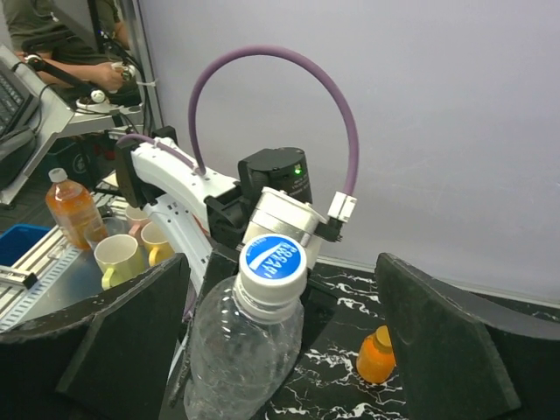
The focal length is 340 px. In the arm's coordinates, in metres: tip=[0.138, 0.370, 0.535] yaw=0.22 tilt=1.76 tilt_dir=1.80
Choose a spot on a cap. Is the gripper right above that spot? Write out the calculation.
Cap: pixel (271, 282)
Where the gripper would land: (279, 258)
Gap right in the image ≈ -0.003 m
Gap up in the image ≈ -0.012 m
Image right, in the arm's axes = (cos(yaw), sin(yaw)) = (cos(0.22), sin(0.22)) = (0.976, 0.218)
Image up, in the arm's axes = (-sin(yaw), cos(yaw)) = (-0.218, 0.976)
Move = gap right * image right + gap up * image up = -0.003 * (0.976, 0.218) + (-0.012) * (-0.218, 0.976) = (0.000, -0.012) m
Goal = tip + move = (0.138, 0.370) + (0.000, -0.012) = (0.138, 0.358) m
Length of the move = sqrt(0.000^2 + (-0.012)^2) = 0.012 m
Lined up (within 0.02 m)? 0.012 < 0.02, so yes
